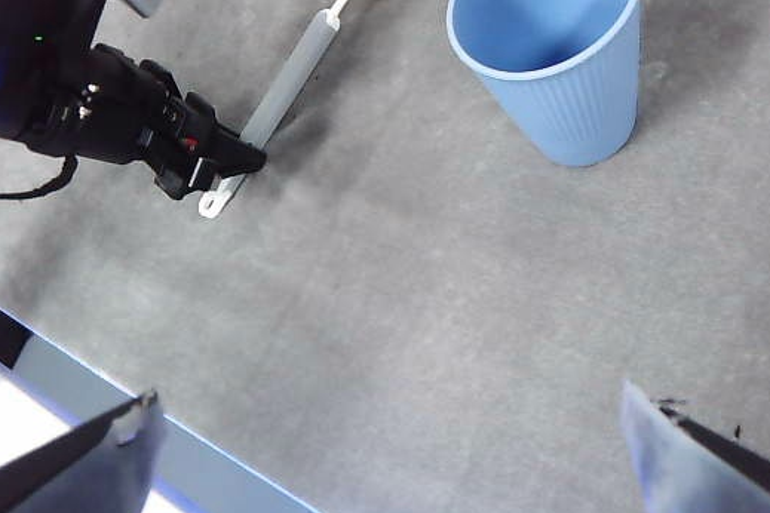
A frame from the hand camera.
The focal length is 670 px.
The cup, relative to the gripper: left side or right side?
right

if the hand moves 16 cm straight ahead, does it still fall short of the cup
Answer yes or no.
yes

